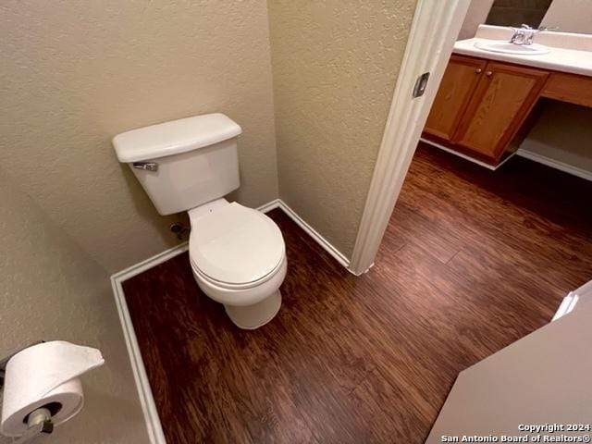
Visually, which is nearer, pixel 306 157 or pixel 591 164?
pixel 306 157

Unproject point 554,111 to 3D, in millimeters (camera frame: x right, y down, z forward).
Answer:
(1955, -836, 1917)

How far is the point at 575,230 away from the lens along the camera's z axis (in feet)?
5.03

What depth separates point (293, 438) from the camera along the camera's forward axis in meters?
0.88

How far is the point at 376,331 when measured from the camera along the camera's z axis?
44.6 inches

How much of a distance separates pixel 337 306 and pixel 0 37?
1.44m

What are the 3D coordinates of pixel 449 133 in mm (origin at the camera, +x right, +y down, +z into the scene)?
(1246, -719, 2062)

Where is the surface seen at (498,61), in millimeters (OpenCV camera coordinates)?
(1288, -1023, 1615)

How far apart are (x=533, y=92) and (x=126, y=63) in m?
2.15

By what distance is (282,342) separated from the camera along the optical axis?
1.10m

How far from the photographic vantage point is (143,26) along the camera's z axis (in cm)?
82

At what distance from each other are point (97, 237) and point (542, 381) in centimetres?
149

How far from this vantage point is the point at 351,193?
1076mm

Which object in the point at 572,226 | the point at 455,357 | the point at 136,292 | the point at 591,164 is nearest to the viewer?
the point at 455,357

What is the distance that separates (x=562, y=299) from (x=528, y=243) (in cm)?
37

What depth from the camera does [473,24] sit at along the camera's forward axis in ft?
6.30

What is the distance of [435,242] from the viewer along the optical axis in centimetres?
150

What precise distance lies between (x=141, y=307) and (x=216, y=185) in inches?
27.4

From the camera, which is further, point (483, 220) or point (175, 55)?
point (483, 220)

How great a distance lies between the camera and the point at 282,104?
120 centimetres

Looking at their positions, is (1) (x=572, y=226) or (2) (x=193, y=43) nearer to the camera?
(2) (x=193, y=43)

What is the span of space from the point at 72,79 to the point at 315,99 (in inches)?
31.9

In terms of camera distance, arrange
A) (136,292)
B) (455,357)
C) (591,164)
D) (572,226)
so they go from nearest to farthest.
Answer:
1. (455,357)
2. (136,292)
3. (572,226)
4. (591,164)
